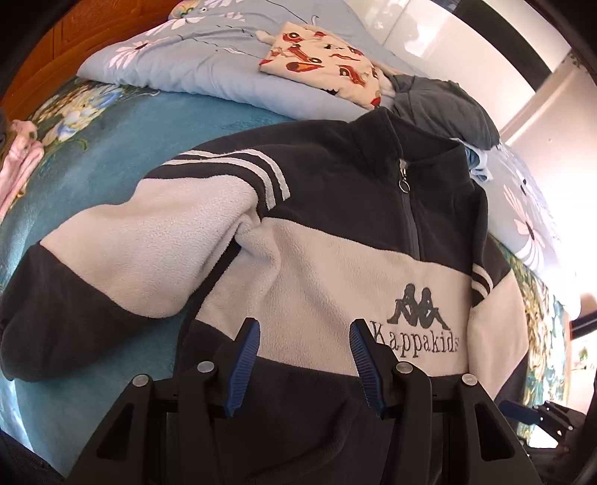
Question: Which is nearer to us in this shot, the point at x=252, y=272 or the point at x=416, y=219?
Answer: The nearer to the camera, of the point at x=252, y=272 and the point at x=416, y=219, is the point at x=252, y=272.

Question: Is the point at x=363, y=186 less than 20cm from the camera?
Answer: No

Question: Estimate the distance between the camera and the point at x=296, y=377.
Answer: Along the camera's viewing axis, the point at x=296, y=377 is 15.2cm out.

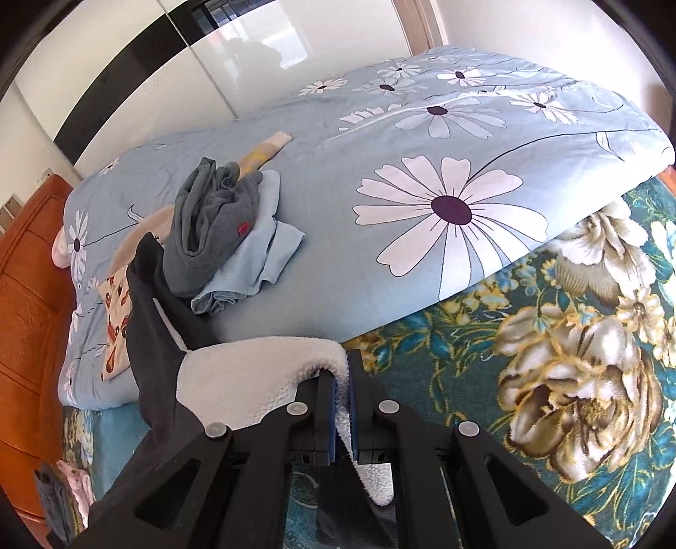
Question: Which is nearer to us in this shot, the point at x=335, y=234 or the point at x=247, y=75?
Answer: The nearer to the camera, of the point at x=335, y=234 and the point at x=247, y=75, is the point at x=335, y=234.

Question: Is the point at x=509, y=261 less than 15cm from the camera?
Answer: No

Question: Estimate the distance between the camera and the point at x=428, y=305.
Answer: Along the camera's viewing axis, the point at x=428, y=305 is 24.5cm out.

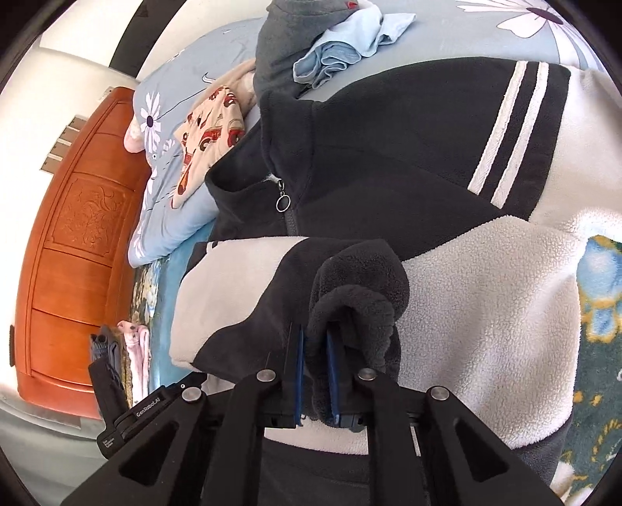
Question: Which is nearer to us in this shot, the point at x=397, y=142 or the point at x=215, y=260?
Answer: The nearer to the camera, of the point at x=397, y=142 and the point at x=215, y=260, is the point at x=397, y=142.

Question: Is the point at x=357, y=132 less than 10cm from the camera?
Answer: No

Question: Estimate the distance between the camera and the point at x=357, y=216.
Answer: Along the camera's viewing axis, the point at x=357, y=216 is 17.8cm out.

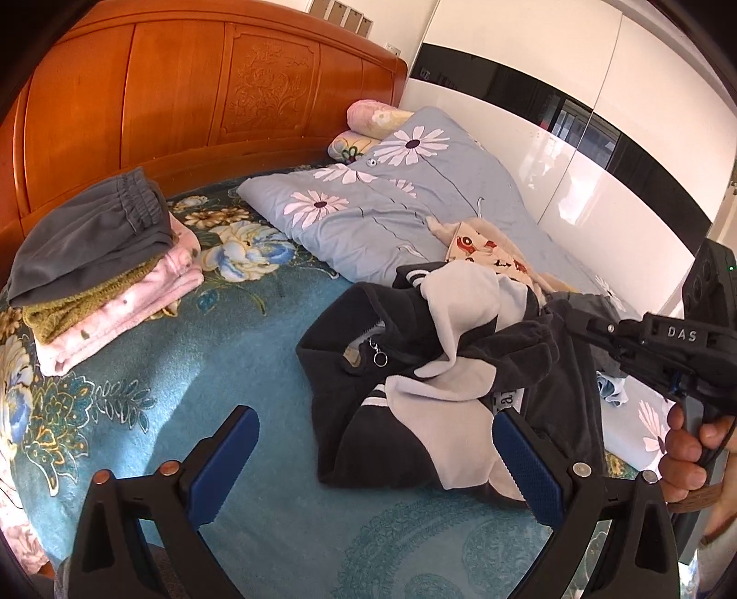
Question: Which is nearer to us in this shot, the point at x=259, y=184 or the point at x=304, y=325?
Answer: The nearer to the camera, of the point at x=259, y=184 and the point at x=304, y=325, is the point at x=304, y=325.

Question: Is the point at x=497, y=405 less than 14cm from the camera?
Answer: No

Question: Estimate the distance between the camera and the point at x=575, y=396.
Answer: Along the camera's viewing axis, the point at x=575, y=396 is 35.5cm out.

